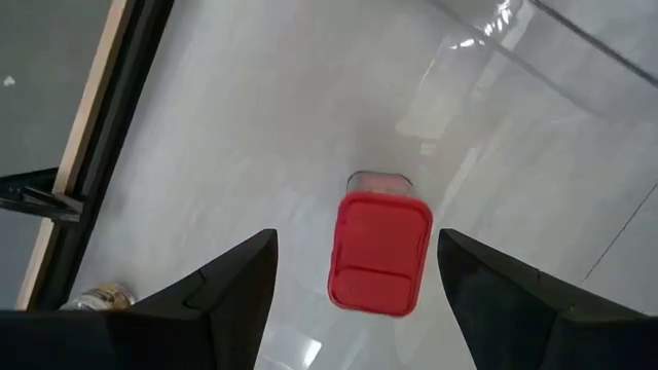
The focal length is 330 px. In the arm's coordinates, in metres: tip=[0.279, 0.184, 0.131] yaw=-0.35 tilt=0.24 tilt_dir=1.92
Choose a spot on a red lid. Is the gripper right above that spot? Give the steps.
Red lid: at (380, 252)
Where the gripper would land: (370, 209)
Gap right in the image ≈ 0.006 m
Gap up in the image ≈ -0.022 m
Image right, in the arm's axes = (cos(yaw), sin(yaw)) = (cos(-0.35), sin(-0.35)) = (0.939, -0.343)
Image up, in the arm's axes = (-sin(yaw), cos(yaw)) = (0.343, 0.939)
Move = gap right × image right + gap up × image up = 0.006 × (0.939, -0.343) + (-0.022) × (0.343, 0.939) = (-0.002, -0.023) m
Goal = tip + move = (0.279, 0.184) + (-0.002, -0.023) = (0.277, 0.161) m
Distance to move = √((-0.002)² + (-0.023)²) = 0.023 m
Lined up (within 0.02 m)? 0.023 ≥ 0.02, so no
